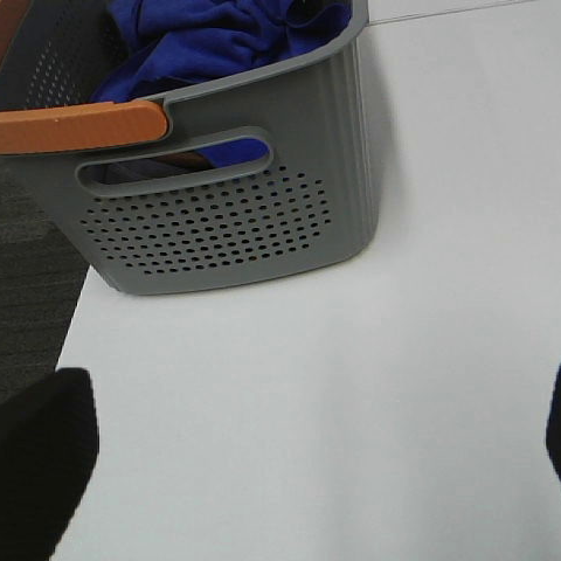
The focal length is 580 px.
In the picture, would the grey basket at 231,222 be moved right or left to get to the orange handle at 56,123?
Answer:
left
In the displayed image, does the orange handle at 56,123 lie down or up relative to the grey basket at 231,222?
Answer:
up
